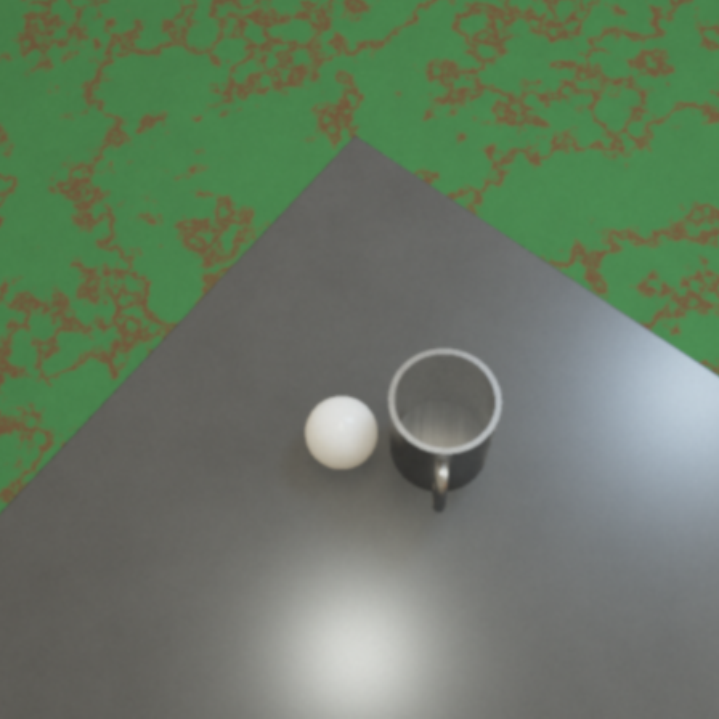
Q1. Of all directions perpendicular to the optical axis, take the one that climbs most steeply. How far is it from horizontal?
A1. 24 degrees

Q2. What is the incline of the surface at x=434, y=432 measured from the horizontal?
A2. 0 degrees

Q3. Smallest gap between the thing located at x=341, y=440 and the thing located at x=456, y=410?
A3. 1.0cm

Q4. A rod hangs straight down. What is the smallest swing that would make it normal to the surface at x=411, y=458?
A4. 89 degrees

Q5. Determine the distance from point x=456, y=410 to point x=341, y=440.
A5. 11.3cm

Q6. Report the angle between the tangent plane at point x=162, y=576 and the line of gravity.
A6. 90 degrees

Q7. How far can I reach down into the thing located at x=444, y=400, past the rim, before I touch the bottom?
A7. 9.2cm

